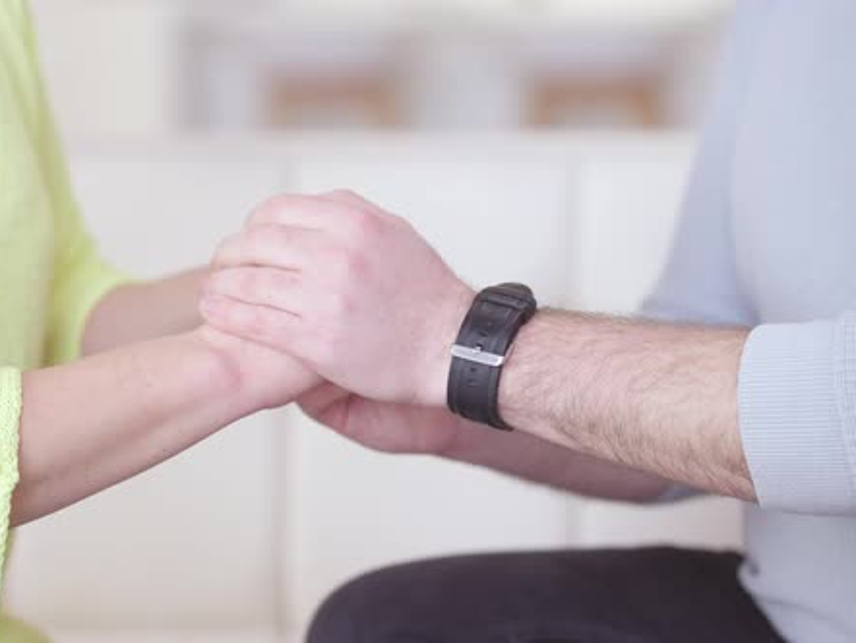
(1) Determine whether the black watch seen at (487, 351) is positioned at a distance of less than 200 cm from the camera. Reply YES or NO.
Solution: YES
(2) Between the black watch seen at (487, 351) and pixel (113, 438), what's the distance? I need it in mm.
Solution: Around 182 mm
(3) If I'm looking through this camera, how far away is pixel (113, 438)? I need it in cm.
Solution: Around 97.6 cm
